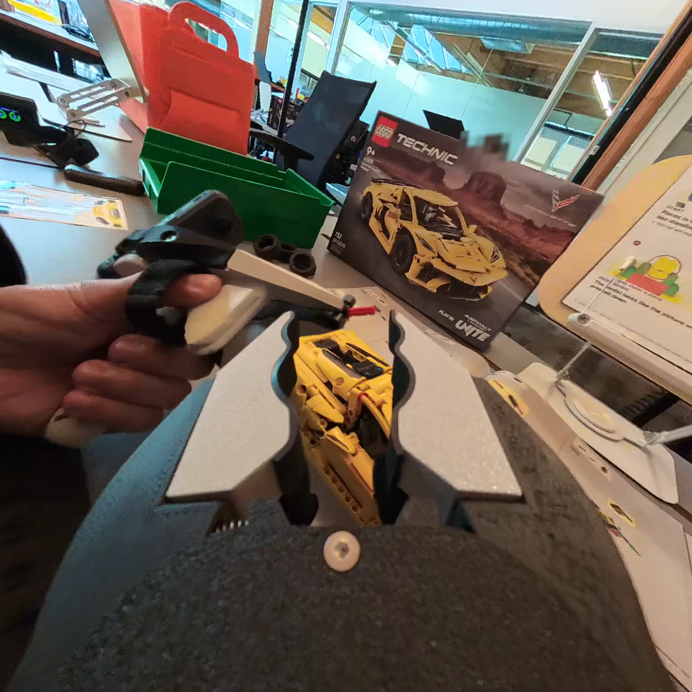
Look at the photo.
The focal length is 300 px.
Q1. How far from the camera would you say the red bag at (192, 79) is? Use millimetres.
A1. 773 mm.

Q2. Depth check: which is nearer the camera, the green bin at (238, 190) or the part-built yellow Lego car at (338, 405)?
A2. The part-built yellow Lego car.

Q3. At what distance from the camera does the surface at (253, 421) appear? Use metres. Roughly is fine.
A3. 0.08 m.

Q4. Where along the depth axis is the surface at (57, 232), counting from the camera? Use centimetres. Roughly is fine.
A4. 36 cm.

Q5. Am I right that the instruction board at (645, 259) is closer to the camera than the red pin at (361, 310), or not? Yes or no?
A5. No.

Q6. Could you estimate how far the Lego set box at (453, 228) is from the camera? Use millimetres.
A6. 492 mm.

